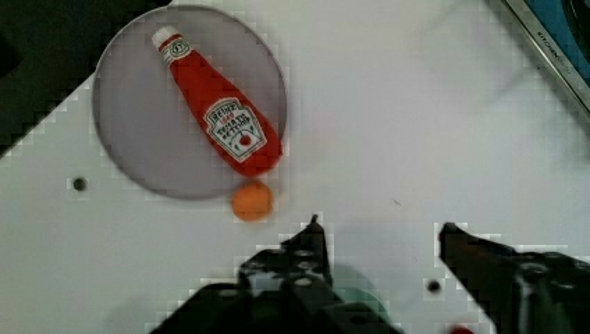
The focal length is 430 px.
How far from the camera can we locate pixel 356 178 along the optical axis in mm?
526

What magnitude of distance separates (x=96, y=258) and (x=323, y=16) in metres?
0.407

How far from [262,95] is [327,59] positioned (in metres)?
0.092

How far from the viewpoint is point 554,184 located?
20.97 inches

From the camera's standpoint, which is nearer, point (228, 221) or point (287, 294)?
point (287, 294)

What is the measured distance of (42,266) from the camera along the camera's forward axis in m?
0.522

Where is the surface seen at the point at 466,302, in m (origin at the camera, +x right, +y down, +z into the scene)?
(0.202, 0.172, 0.527)

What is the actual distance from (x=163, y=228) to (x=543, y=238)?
46.9cm

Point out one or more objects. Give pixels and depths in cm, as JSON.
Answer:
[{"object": "white counter", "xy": [388, 125], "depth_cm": 52.9}, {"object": "small orange ball", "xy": [252, 201], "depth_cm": 50.5}, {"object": "ketchup", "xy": [219, 112], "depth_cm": 46.4}, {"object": "plate", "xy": [131, 139], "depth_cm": 52.1}]

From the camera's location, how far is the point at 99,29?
1250 millimetres

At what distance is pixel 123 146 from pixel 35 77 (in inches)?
37.23

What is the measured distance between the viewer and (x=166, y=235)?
0.530 metres

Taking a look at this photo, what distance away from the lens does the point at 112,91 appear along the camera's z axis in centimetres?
51.7

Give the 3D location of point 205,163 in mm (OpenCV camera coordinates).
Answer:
(-118, 1, 526)

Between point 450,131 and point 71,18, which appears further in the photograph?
point 71,18

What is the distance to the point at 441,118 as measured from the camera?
0.530m

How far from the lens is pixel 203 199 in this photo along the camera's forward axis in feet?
1.735

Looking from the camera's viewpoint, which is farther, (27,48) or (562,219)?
(27,48)
